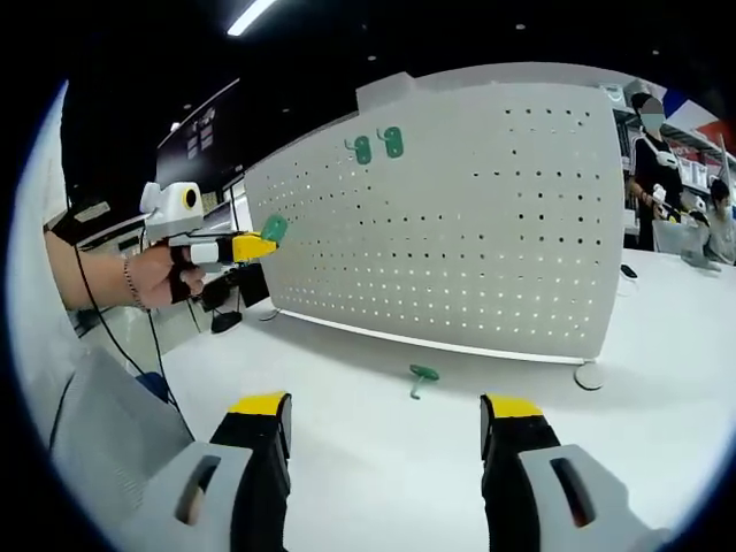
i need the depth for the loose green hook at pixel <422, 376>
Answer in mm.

317 mm from the camera.

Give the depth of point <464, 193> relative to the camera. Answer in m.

I'd estimate 0.274 m.

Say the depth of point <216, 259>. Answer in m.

It's 0.214 m away.

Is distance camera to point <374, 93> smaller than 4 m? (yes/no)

yes

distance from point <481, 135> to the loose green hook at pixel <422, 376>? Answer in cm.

Looks like 32.3 cm.

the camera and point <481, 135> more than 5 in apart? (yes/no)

yes

